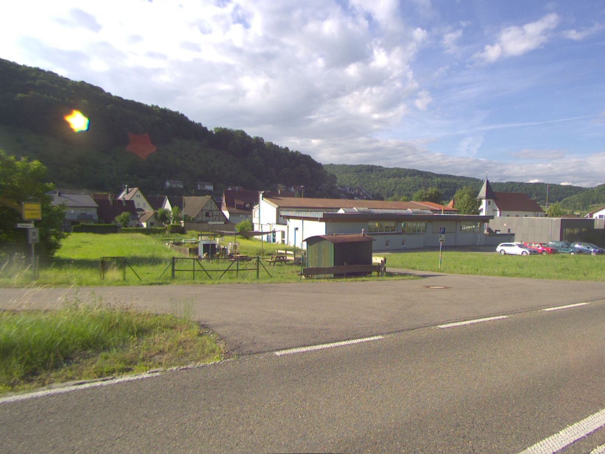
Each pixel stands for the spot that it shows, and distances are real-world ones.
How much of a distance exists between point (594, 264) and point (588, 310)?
20.2 meters

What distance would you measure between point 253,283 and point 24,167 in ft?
94.1

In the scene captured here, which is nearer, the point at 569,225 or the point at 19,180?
the point at 19,180

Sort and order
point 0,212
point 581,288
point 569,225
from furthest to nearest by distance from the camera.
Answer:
point 569,225
point 0,212
point 581,288

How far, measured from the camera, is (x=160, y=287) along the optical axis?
11.7 m

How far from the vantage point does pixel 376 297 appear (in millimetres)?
8855

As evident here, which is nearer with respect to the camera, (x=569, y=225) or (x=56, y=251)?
(x=56, y=251)

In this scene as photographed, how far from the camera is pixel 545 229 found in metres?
69.3

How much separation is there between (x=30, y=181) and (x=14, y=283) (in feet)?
68.1

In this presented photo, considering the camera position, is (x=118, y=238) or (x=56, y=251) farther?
(x=118, y=238)

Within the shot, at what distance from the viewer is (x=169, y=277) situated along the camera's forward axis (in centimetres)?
1560

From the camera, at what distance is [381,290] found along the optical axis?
10.3 m

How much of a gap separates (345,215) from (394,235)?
758 centimetres

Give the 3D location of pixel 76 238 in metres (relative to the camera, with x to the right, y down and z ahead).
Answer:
(-30.54, 1.47, 51.07)

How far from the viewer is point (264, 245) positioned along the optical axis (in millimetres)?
42759

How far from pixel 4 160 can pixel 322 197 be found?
54.3 meters

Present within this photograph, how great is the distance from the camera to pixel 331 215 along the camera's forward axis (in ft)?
162

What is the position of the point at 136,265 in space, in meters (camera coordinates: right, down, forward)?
(-10.26, 2.32, 23.33)

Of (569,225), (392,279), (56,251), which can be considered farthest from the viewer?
(569,225)

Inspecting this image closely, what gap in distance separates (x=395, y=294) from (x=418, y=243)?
4747cm

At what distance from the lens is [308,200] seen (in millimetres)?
70602

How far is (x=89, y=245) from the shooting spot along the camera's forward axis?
43.5 meters

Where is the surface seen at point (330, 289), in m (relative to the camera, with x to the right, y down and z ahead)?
(0.80, 1.72, 10.60)
